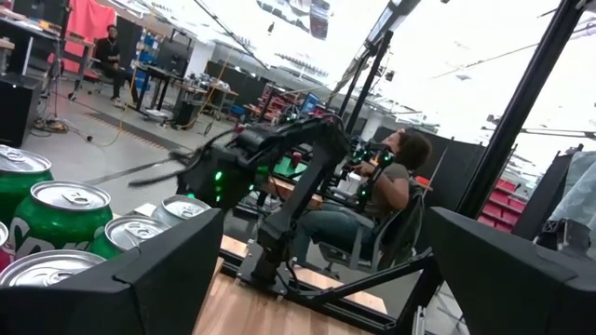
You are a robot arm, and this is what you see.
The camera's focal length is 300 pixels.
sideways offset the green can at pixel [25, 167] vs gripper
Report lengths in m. left by 0.25
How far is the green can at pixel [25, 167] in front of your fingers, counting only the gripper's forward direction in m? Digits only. 0.15
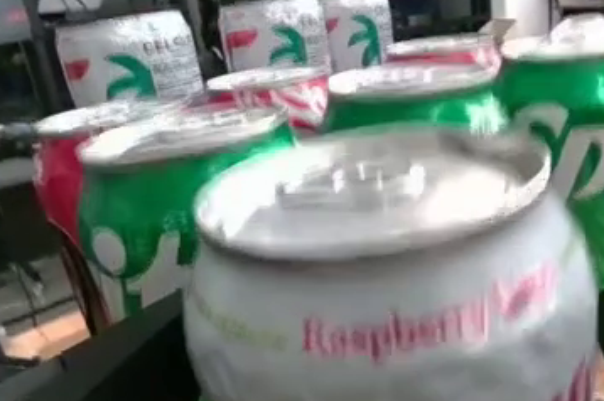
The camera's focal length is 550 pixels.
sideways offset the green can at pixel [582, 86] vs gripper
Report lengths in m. right by 0.06
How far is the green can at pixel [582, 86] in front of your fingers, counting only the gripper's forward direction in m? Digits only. 0.09
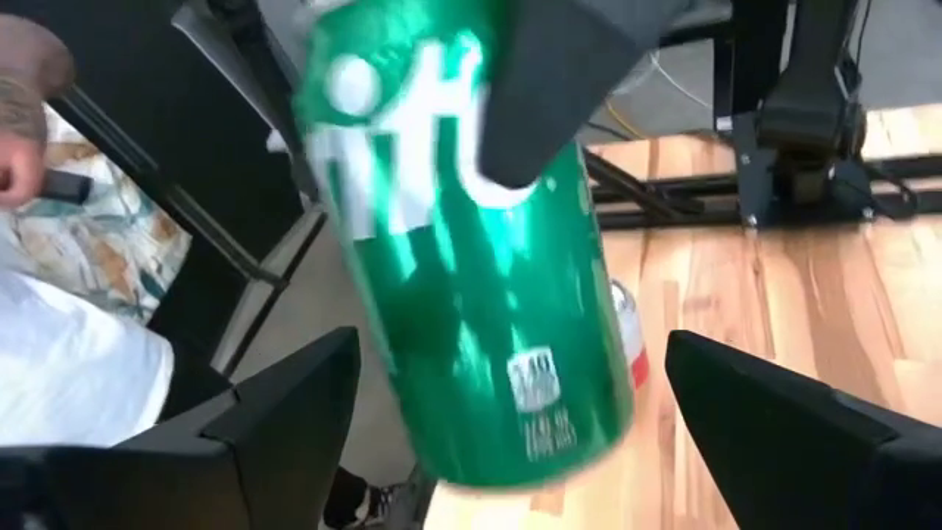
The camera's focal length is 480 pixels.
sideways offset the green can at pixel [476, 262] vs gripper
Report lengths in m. left by 0.01
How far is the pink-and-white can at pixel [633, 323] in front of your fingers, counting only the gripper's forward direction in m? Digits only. 0.29
